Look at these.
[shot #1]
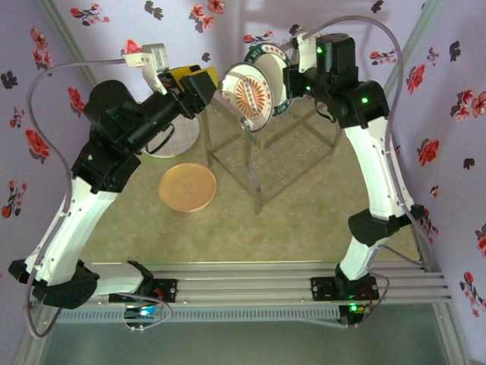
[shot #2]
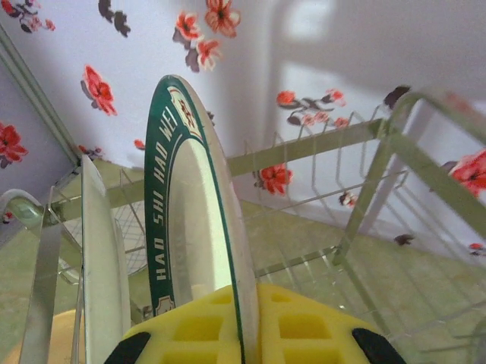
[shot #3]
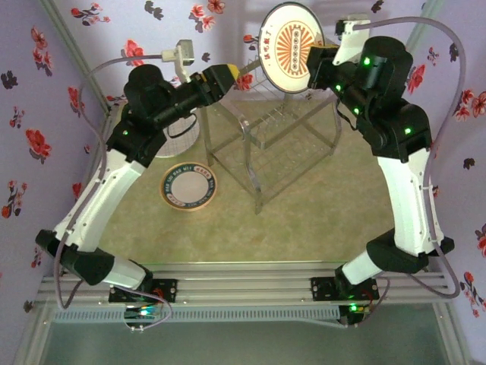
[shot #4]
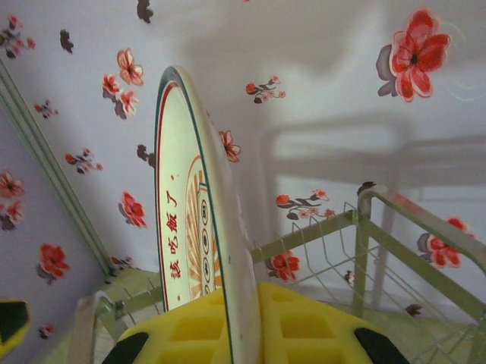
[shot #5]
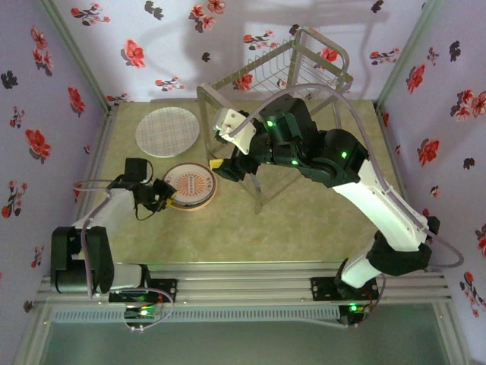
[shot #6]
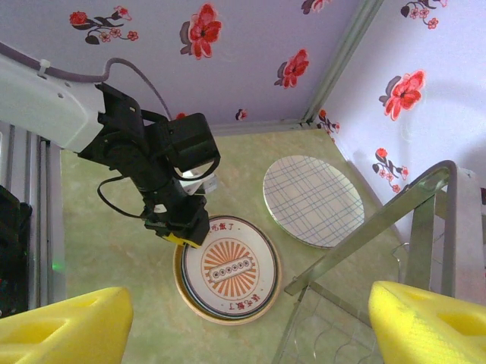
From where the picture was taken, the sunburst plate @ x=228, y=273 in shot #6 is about 53.3 cm away.
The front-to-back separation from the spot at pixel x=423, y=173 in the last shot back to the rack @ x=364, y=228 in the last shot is 8.0 cm.
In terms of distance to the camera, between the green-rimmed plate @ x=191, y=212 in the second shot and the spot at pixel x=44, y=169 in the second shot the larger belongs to the spot at pixel x=44, y=169 in the second shot.
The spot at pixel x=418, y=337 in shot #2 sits 49.4 cm from the camera.
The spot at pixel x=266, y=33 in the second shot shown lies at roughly 41.9 cm from the camera.
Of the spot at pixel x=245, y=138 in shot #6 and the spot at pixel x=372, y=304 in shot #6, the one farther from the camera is the spot at pixel x=245, y=138 in shot #6.
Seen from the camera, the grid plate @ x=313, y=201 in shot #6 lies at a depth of 69.5 cm.
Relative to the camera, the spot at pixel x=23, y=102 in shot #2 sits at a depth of 70.9 cm.
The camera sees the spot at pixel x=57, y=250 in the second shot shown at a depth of 25.5 cm.
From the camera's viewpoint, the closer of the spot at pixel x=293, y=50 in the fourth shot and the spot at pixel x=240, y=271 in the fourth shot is the spot at pixel x=240, y=271 in the fourth shot.
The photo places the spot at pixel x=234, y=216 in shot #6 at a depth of 58.5 cm.
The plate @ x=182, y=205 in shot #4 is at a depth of 18.4 cm.
